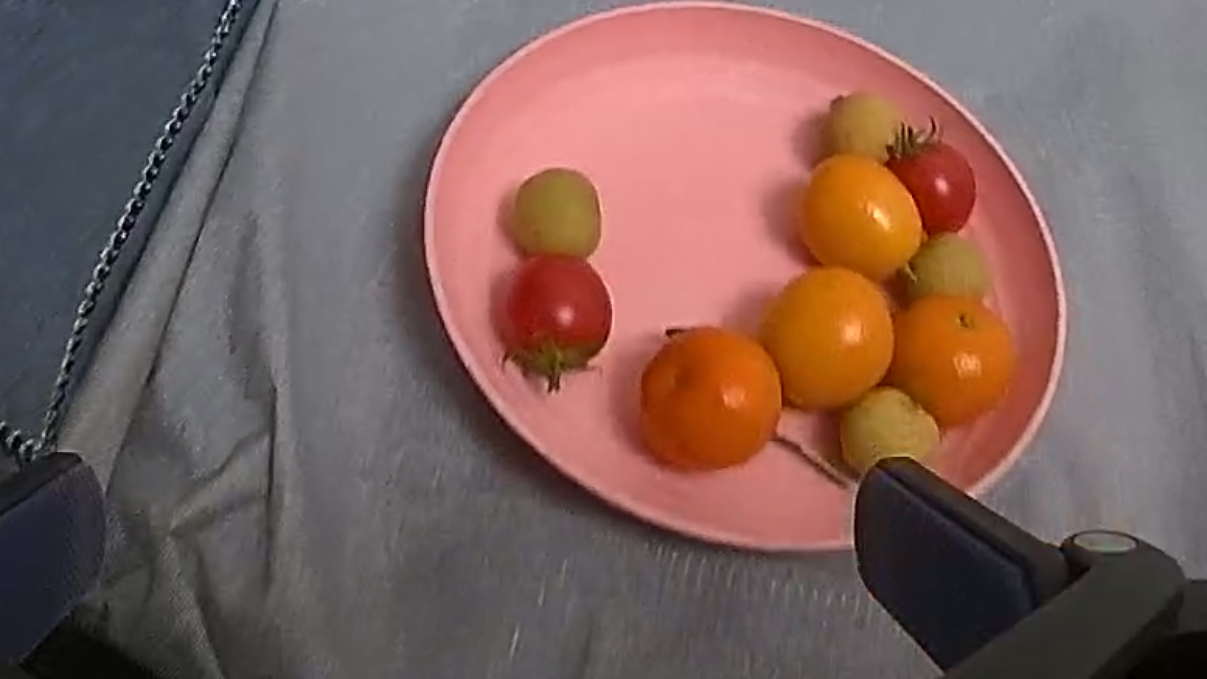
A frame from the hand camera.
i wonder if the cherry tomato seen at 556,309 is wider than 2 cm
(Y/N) Y
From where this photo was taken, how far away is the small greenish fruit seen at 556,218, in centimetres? ~33.7 cm
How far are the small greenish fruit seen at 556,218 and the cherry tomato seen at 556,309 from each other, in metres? ~0.034 m
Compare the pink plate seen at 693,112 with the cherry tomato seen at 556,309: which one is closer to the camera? The cherry tomato
